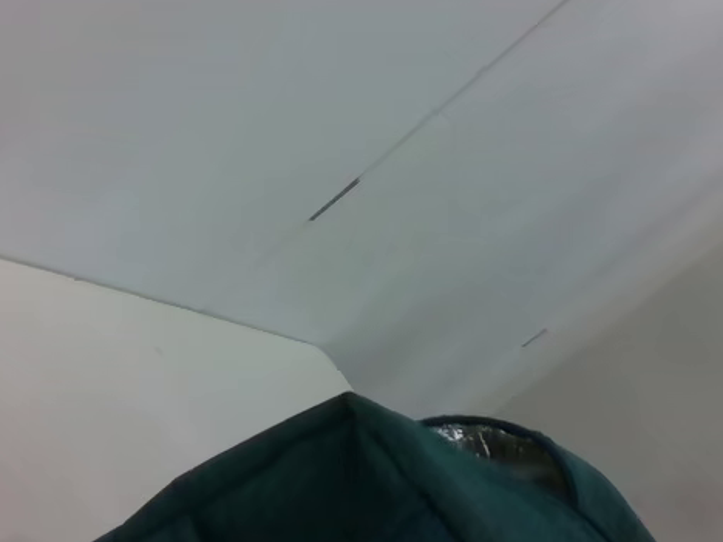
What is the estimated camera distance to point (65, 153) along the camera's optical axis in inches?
17.54

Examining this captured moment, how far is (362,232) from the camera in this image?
0.723 m

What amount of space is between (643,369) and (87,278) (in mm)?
1363

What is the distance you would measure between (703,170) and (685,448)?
689 mm

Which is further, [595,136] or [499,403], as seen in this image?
[499,403]

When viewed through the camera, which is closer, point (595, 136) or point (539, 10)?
point (539, 10)

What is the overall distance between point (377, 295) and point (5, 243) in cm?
43.2

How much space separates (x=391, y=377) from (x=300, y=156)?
1.913 ft

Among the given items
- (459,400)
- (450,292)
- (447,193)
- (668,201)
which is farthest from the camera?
(459,400)

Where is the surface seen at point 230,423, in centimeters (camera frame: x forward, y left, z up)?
(59.0, 8.3, -9.7)

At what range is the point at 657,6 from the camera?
2.315ft

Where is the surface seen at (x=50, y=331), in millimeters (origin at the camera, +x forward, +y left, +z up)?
(478, 160, -31)

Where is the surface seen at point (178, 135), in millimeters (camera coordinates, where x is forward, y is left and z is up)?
(486, 94, 70)

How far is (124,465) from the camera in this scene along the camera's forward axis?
0.451 m

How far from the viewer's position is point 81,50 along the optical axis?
1.307 feet

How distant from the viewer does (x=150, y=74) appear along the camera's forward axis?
1.431 ft

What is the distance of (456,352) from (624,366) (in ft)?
2.110

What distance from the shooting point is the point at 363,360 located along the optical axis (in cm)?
99.9

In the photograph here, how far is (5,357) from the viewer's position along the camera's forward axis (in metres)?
0.429

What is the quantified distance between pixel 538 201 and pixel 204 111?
1.599 feet

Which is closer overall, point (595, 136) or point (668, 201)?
point (595, 136)

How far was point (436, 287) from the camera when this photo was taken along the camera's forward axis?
0.939 metres

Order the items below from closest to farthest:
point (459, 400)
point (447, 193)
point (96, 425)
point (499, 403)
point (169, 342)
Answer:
point (96, 425) < point (169, 342) < point (447, 193) < point (459, 400) < point (499, 403)
